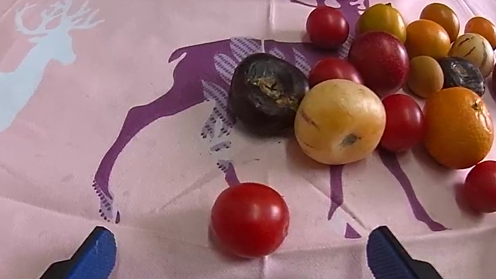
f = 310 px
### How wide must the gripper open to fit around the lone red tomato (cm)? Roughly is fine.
Around 3 cm.

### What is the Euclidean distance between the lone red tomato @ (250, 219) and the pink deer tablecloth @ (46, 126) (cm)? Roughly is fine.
Around 13 cm.

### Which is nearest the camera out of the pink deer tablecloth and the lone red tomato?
The lone red tomato.

